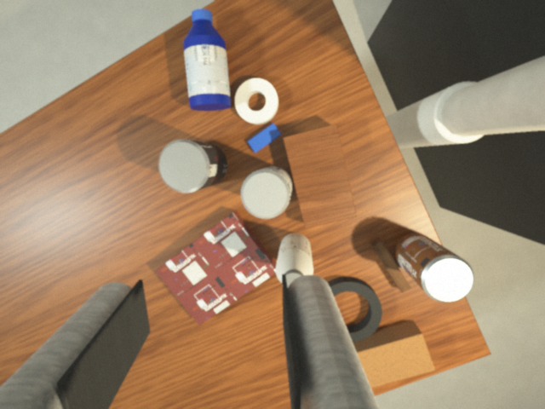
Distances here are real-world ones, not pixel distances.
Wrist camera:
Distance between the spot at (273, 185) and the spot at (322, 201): 11 centimeters
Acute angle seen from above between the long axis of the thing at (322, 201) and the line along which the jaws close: 78 degrees
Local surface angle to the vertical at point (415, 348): 90 degrees
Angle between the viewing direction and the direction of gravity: 10 degrees
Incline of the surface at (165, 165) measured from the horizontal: 0 degrees
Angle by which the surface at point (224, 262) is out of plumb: 90 degrees
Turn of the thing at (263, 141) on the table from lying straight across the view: 34 degrees
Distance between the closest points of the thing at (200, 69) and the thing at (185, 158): 5 centimeters
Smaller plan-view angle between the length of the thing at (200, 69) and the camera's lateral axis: 86 degrees
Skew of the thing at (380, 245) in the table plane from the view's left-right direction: 57 degrees
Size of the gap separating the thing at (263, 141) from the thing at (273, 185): 3 centimeters
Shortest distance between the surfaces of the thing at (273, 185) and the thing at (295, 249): 6 centimeters
